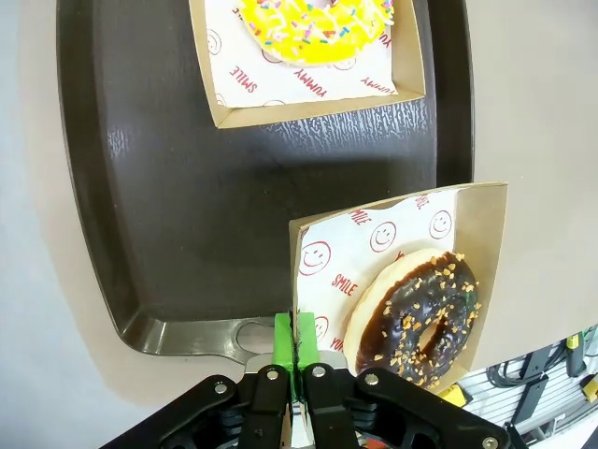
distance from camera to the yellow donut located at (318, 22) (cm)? 17
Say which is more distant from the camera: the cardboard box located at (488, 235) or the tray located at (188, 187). tray
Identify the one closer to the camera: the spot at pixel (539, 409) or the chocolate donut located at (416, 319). chocolate donut located at (416, 319)
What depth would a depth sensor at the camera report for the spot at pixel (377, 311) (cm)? 15
